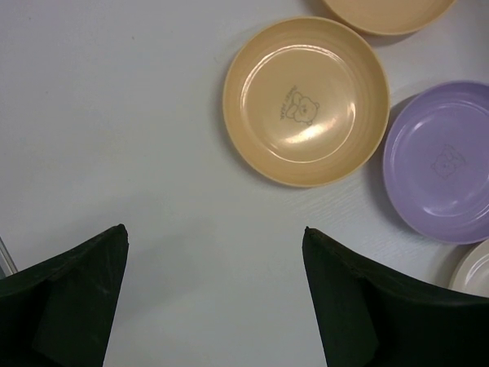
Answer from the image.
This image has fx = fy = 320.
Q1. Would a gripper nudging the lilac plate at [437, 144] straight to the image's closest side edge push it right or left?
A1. Right

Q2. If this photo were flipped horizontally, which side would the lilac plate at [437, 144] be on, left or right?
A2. Left

